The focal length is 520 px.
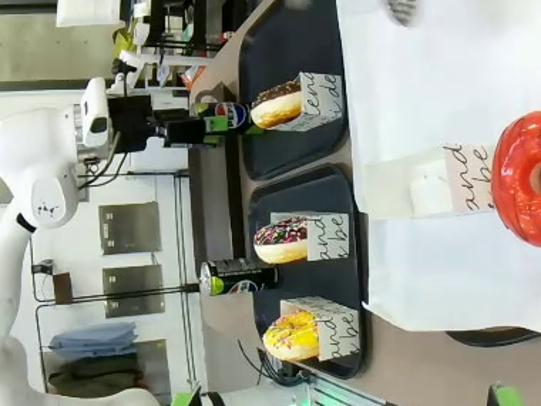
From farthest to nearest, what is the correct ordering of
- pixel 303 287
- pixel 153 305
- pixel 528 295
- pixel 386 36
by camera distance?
pixel 153 305, pixel 303 287, pixel 386 36, pixel 528 295

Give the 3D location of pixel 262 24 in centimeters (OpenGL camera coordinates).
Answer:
(-1.6, 27.1, -76.0)

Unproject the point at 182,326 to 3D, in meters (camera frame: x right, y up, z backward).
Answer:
(-0.637, -0.871, -3.607)

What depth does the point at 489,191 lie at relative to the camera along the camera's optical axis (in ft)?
1.107

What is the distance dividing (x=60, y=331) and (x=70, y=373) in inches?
12.25

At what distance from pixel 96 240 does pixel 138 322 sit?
2.126 feet

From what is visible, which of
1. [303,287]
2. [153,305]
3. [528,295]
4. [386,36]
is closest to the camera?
[528,295]

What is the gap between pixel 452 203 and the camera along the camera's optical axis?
337mm

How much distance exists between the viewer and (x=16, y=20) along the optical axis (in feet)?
10.783

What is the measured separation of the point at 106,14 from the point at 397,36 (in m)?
2.077

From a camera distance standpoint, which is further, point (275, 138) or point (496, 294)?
point (275, 138)

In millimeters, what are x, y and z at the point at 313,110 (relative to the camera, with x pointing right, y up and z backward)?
(47, 104, -576)

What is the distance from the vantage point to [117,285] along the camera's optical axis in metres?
3.489

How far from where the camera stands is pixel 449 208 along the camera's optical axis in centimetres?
34.2

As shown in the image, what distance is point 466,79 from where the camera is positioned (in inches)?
14.86

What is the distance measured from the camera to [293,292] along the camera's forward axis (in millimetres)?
699

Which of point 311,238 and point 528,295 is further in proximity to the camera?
point 311,238

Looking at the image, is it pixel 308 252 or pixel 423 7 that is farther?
pixel 308 252

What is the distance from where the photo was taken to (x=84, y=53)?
3448mm

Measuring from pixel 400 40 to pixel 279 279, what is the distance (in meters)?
0.404

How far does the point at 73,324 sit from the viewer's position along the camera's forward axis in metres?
3.377

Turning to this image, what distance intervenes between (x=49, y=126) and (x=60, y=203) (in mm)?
96

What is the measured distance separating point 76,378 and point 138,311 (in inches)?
26.30
